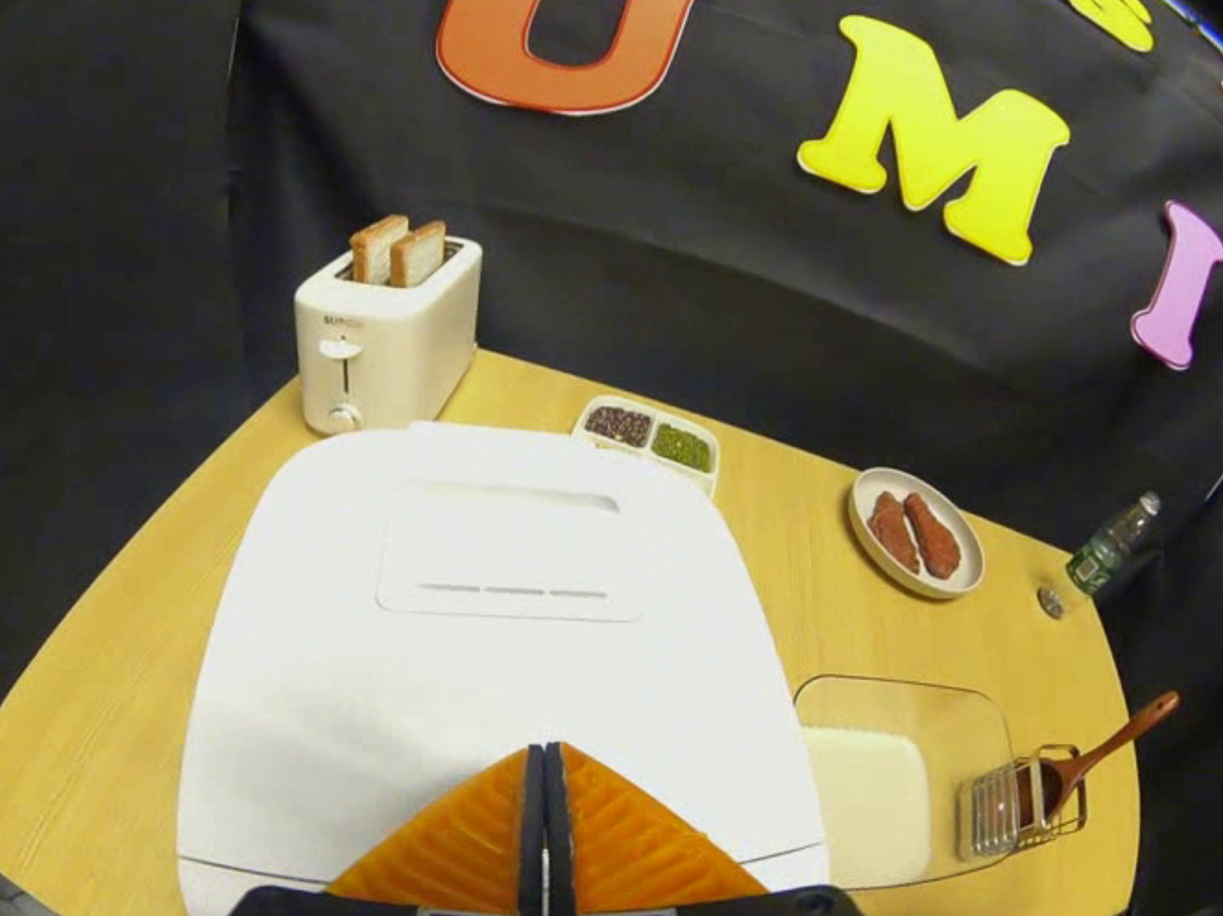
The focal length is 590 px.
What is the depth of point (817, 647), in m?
0.425
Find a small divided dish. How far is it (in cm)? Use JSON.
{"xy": [621, 425], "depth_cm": 56.0}
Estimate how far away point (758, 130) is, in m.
0.519
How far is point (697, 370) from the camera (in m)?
0.708
